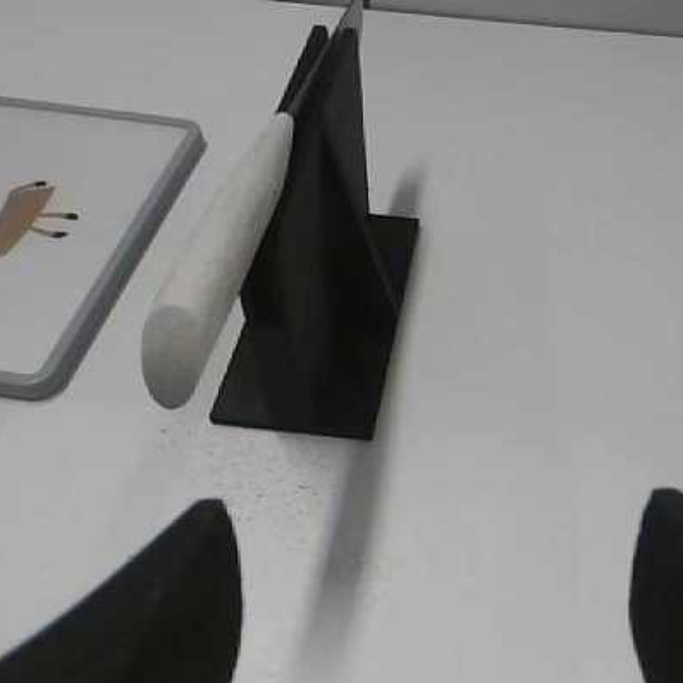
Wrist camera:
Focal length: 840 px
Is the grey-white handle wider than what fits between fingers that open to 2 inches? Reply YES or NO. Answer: NO
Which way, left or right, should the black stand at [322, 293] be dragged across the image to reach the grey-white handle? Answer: left
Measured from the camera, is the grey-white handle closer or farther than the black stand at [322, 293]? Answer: closer
